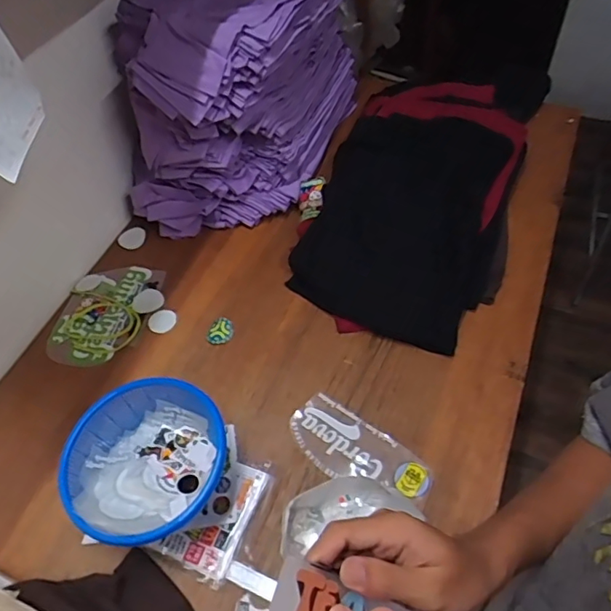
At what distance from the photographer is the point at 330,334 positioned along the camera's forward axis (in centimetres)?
95.5

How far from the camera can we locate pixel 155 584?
743 millimetres

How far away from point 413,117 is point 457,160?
5.73 inches

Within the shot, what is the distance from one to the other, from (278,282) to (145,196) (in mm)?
349

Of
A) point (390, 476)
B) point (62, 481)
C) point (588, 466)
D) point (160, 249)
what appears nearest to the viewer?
point (588, 466)

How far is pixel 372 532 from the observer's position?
31.9cm

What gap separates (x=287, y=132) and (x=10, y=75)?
617 mm

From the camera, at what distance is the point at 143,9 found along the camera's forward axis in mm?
886

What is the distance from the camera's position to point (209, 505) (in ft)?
2.638

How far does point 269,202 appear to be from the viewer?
3.673 ft

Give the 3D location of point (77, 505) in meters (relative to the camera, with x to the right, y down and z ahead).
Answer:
(-0.314, 0.275, 0.709)

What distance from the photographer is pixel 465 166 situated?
3.582 feet

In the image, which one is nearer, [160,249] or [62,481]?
[62,481]

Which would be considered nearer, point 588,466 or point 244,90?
point 588,466

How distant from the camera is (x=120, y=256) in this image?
3.710 feet

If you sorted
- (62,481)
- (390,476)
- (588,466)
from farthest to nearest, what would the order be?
(390,476)
(62,481)
(588,466)

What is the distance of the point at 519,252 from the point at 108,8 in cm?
91.1

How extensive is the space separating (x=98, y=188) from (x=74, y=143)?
0.332 feet

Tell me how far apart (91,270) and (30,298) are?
0.464ft

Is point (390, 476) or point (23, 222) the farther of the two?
point (23, 222)

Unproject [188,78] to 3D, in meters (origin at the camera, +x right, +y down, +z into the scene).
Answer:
(-0.200, -0.386, 0.876)

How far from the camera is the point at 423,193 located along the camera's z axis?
109.2 centimetres

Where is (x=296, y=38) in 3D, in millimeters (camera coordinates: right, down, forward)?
(-17, -497, 959)
